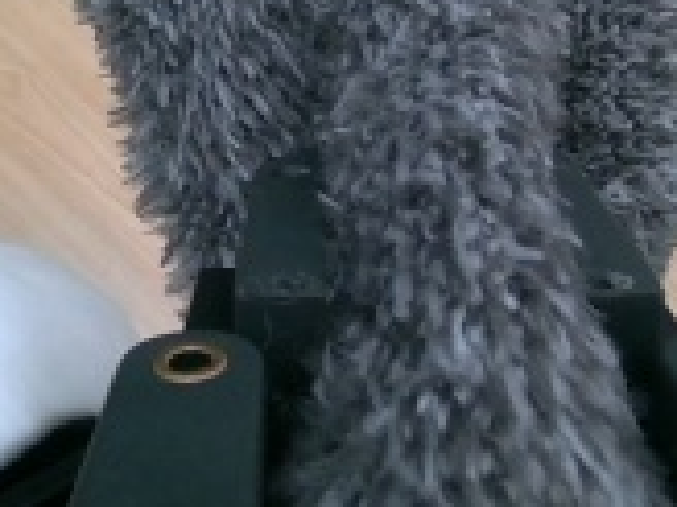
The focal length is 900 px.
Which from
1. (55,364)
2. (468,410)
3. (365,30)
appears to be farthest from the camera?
(55,364)

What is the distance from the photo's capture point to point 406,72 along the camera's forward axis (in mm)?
87

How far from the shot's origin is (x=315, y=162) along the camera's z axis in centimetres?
9.3

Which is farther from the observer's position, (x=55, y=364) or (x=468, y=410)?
(x=55, y=364)

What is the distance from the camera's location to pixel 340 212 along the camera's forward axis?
0.275ft

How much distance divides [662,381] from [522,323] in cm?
1.3

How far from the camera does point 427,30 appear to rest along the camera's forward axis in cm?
8.9

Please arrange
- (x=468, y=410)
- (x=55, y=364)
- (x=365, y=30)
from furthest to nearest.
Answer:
(x=55, y=364) > (x=365, y=30) > (x=468, y=410)

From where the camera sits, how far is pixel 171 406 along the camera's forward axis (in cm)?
6.8

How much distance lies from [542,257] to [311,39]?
37 mm

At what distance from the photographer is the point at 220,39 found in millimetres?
98

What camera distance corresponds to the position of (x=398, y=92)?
8.6cm

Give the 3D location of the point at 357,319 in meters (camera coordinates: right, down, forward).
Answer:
(0.002, 0.005, 0.075)

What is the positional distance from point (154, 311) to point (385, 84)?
0.799 ft

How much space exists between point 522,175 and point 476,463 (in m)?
0.027

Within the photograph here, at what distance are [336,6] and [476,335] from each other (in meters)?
0.043

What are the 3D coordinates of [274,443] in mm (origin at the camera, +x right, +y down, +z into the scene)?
(-5, 15, 74)

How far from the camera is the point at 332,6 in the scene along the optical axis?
95mm

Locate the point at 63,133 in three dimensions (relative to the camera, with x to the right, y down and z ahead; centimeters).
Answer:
(-11.0, -4.8, 35.7)

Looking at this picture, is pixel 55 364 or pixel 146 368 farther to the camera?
pixel 55 364

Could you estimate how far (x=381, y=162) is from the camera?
3.25 inches

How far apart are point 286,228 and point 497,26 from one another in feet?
0.098
